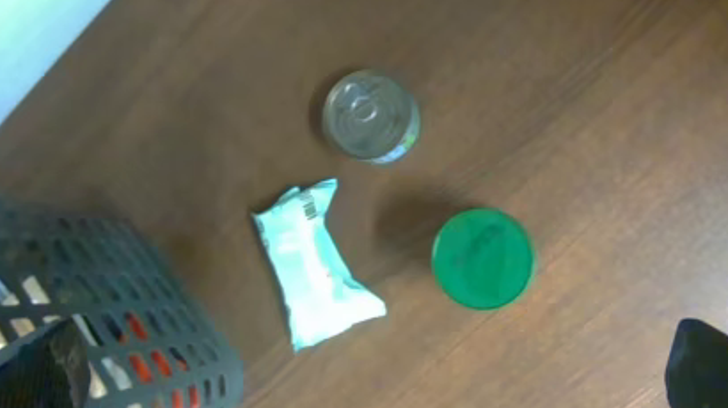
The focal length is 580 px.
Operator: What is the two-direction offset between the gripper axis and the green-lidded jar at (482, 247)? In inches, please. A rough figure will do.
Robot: right: 3 in and down: 6 in
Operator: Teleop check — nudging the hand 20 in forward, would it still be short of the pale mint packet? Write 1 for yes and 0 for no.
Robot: 0
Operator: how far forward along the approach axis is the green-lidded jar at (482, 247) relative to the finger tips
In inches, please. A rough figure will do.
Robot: roughly 9 in
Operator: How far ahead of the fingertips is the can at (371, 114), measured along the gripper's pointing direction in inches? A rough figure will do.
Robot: roughly 14 in
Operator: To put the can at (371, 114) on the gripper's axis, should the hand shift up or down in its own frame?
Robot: down
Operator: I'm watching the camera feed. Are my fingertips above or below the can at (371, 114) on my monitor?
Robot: below
